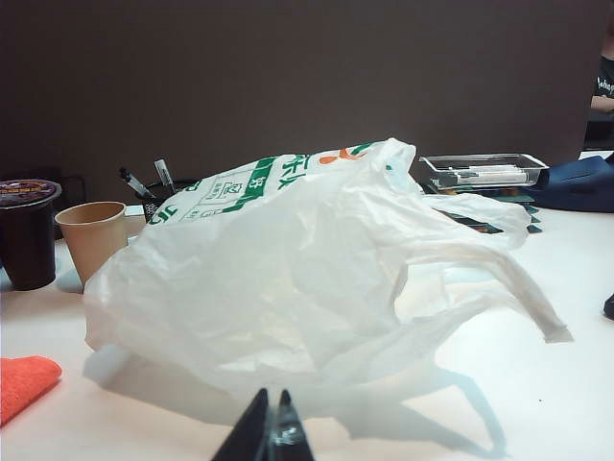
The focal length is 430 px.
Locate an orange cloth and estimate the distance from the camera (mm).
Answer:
[24, 383], 343 mm

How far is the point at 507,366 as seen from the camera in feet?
1.230

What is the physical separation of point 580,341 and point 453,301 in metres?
0.121

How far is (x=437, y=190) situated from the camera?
27.01 inches

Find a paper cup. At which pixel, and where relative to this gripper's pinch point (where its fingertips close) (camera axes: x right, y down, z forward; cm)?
(92, 241), offset (-23.2, -2.7, 38.0)

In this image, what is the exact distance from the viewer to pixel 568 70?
79.4 centimetres

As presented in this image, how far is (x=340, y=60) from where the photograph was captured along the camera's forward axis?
71.2cm

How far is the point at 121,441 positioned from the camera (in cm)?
31.3

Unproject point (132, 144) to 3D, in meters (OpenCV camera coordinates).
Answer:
(-0.292, -0.140, 0.701)

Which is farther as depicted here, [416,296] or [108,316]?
[416,296]

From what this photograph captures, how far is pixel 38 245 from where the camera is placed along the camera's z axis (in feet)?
1.671

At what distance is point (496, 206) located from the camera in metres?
0.466

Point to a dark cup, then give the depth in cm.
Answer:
[28, 231], 49.3 cm

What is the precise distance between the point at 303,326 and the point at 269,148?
48.6 cm

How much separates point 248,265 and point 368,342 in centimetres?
9.9

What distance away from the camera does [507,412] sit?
0.327 metres

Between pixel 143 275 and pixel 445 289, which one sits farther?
pixel 445 289

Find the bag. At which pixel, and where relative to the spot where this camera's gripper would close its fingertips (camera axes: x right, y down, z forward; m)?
[307, 279], offset (0.004, -0.004, 0.217)

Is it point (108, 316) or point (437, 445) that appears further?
point (108, 316)

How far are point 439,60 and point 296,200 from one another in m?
0.546

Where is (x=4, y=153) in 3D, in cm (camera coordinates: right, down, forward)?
(-47.7, -12.0, 67.0)
